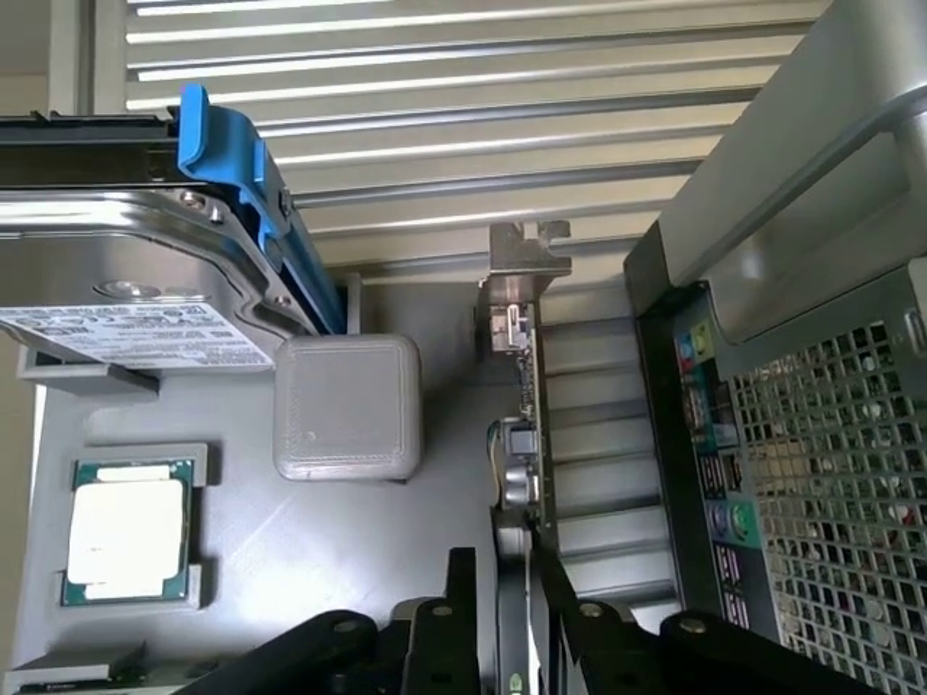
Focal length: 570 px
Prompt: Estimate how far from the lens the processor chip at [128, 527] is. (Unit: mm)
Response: 219 mm

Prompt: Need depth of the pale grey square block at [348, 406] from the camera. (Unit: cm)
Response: 10.7 cm

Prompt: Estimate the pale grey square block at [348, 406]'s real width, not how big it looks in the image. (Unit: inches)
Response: 1.1 in

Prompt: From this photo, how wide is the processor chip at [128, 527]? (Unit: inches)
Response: 1.8 in

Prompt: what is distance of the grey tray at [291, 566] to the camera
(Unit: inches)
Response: 9.1 in

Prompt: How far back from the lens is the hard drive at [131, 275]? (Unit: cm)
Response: 13.1 cm

